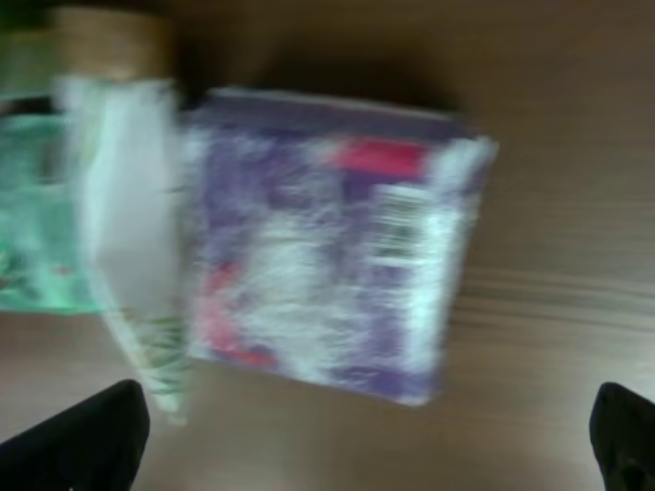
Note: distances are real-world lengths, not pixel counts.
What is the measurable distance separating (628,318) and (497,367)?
0.074 meters

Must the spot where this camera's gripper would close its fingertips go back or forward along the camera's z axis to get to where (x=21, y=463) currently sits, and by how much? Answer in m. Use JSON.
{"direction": "back", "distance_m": 0.027}

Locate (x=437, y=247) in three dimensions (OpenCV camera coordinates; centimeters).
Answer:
(4.4, 0.1, 17.2)

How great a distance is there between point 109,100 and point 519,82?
185 millimetres

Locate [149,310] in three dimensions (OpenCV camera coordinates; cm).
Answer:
(-9.6, 3.5, 24.8)

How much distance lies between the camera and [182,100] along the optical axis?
24.3cm

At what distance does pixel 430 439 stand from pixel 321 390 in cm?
7.8

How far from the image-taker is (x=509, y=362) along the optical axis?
24.5cm

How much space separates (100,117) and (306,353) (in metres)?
0.143

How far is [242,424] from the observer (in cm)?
32.6

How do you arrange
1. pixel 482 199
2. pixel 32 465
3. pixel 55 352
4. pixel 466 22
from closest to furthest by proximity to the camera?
pixel 32 465 < pixel 466 22 < pixel 482 199 < pixel 55 352

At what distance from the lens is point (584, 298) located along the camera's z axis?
219mm

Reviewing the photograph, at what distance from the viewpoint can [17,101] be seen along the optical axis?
0.857 feet

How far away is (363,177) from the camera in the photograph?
6.61 inches

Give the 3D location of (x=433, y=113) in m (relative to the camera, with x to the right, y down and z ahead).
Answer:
(0.051, -0.063, 0.208)

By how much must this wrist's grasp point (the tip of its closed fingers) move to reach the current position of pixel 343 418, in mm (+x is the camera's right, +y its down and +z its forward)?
(3, 81, 202)

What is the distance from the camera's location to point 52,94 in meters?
0.209

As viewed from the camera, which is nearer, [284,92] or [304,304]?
[304,304]

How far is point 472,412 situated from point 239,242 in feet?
0.587

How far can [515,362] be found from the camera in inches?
9.61

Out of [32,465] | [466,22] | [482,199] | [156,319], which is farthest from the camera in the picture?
[156,319]

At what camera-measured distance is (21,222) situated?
0.249m

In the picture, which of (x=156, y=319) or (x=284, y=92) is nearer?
(x=284, y=92)

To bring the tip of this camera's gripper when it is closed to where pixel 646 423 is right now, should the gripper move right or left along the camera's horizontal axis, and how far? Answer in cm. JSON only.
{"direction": "right", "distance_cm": 4.7}

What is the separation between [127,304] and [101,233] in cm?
3.9

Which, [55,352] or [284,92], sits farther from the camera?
[55,352]

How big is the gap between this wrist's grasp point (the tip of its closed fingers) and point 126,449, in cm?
4.9
